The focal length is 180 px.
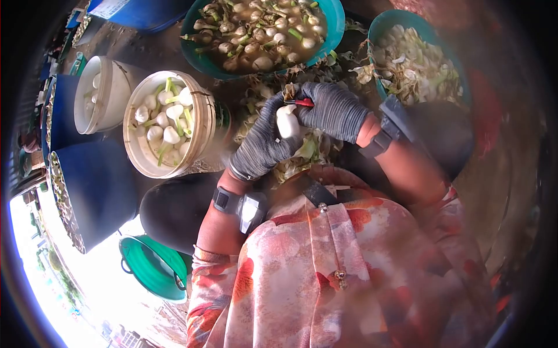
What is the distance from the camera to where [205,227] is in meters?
0.29

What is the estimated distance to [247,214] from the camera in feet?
0.88

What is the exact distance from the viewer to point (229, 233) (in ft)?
0.91

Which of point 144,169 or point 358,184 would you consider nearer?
point 358,184

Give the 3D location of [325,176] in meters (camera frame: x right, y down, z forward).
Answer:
(0.083, -0.002, 0.319)

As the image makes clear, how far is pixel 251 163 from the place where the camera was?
10.25 inches

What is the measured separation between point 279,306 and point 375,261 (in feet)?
0.34

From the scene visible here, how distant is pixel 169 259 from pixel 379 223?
964 millimetres

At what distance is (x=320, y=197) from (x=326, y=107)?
13.0 cm

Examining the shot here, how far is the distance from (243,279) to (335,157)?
20.22 inches

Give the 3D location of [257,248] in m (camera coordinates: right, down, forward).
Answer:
(-0.027, 0.086, 0.203)

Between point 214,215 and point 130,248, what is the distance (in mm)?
1115

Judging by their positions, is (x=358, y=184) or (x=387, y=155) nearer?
(x=387, y=155)

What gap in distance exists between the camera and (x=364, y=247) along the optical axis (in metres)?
0.16

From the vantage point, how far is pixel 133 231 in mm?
837

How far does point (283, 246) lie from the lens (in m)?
0.19

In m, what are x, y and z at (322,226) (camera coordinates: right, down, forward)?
(0.048, 0.056, 0.195)

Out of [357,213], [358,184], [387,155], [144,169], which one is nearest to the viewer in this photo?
[357,213]

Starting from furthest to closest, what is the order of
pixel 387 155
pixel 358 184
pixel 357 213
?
pixel 358 184 → pixel 387 155 → pixel 357 213

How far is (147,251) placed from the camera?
92.8 centimetres

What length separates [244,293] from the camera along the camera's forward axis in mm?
165

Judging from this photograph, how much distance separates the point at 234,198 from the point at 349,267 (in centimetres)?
20.0
